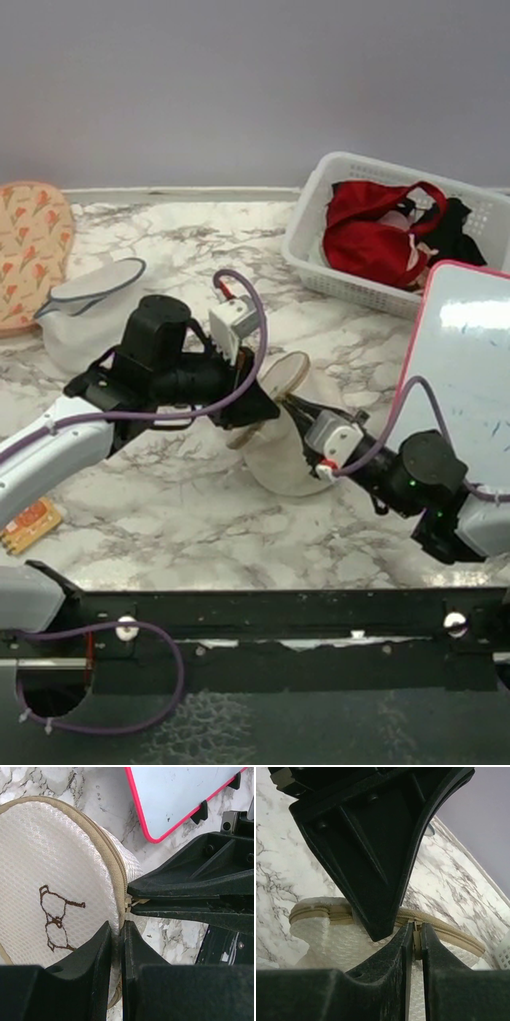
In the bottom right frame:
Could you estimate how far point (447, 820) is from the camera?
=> 73.2 cm
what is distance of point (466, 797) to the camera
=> 67.0 cm
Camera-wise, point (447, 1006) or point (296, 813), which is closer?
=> Point (447, 1006)
